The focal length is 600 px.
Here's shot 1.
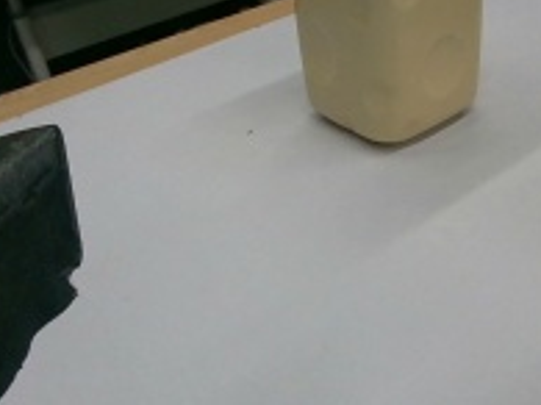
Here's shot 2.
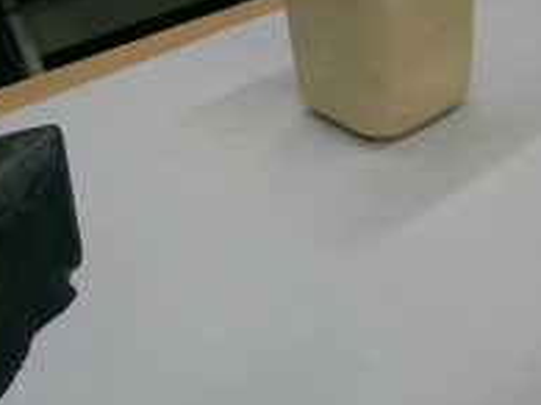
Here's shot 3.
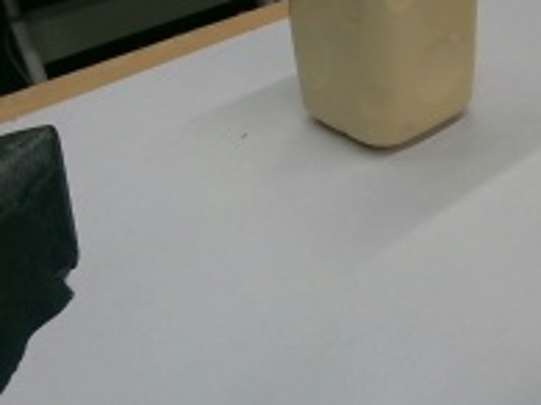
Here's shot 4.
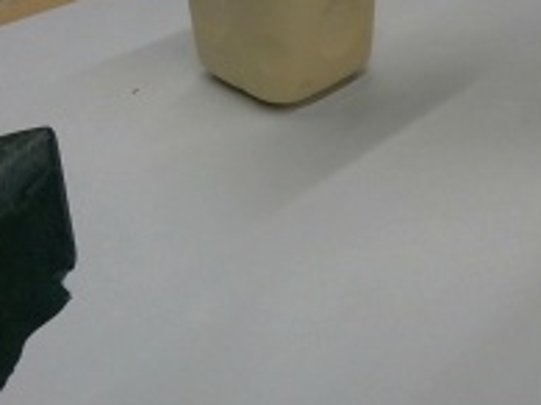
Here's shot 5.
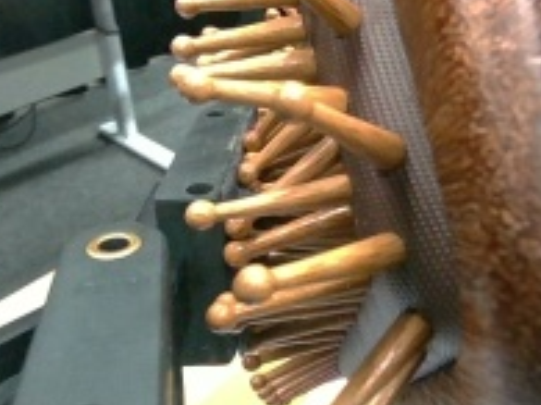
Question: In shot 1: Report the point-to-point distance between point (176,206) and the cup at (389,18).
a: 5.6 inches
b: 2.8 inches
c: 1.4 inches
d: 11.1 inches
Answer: a: 5.6 inches

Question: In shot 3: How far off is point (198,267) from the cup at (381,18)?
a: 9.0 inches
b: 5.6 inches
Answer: b: 5.6 inches

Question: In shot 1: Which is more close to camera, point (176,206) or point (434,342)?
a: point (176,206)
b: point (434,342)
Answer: b: point (434,342)

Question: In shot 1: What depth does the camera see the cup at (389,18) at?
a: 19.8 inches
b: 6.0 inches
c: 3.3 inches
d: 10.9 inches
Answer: d: 10.9 inches

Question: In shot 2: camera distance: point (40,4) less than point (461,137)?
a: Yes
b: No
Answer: b: No

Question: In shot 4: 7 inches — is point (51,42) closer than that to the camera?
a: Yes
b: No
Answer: b: No

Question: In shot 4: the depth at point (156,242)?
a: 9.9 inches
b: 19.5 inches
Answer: a: 9.9 inches

